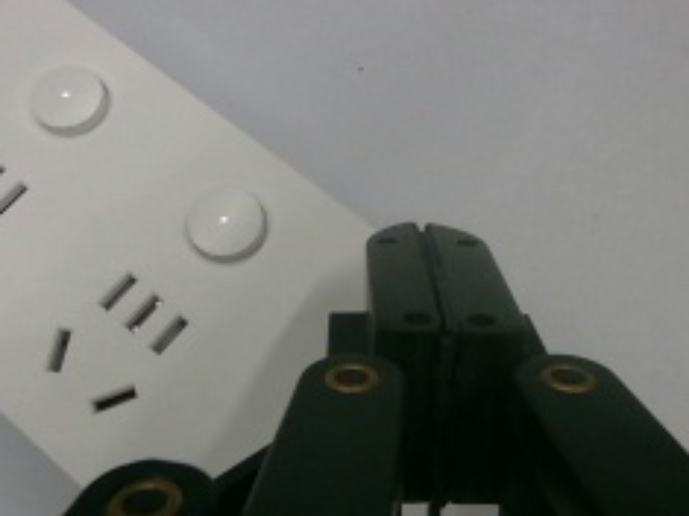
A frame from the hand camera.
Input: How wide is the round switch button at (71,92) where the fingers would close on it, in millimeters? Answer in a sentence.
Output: The real width of the round switch button at (71,92) is roughly 15 millimeters.
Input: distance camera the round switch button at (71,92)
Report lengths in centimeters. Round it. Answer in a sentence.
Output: From the lens, the round switch button at (71,92) is about 12 centimeters away.
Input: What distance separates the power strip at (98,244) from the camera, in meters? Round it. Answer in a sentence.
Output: The estimated depth of the power strip at (98,244) from the camera is 0.12 meters.
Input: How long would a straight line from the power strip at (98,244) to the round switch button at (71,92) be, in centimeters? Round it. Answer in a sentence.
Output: The segment joining the power strip at (98,244) and the round switch button at (71,92) has a length of 3 centimeters.
